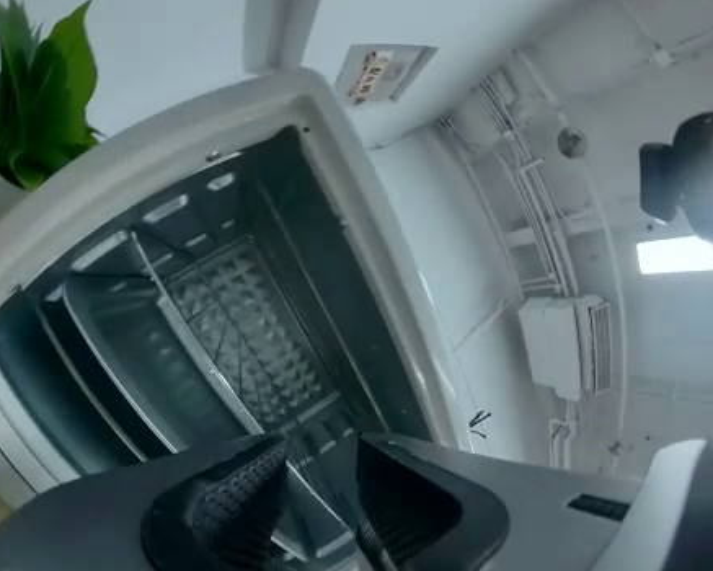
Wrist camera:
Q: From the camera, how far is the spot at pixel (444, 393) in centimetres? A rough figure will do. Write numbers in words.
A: Sixteen centimetres
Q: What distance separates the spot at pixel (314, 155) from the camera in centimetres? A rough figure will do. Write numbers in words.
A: Twelve centimetres
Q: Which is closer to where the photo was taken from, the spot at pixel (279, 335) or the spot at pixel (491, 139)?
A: The spot at pixel (279, 335)
